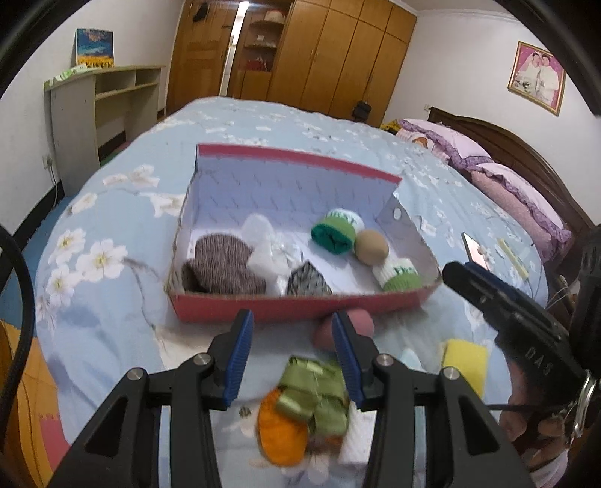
Which is nearer to the camera, would you say: the point at (x=447, y=266) or the point at (x=276, y=98)?
Answer:
the point at (x=447, y=266)
Could you estimate how far the point at (x=203, y=71) is from the camera in centimetres?
Answer:
210.9 cm
Roughly how far is the point at (x=447, y=266) from the point at (x=203, y=71) in the actual scene in centimetres?
Answer:
336.5 cm
